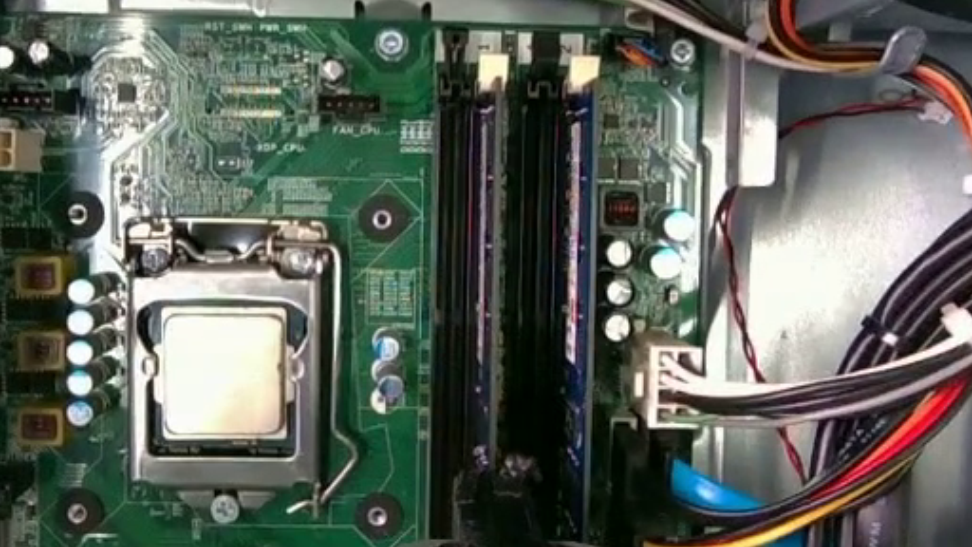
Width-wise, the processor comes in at 3 centimetres.
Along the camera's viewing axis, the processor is 18 centimetres out.
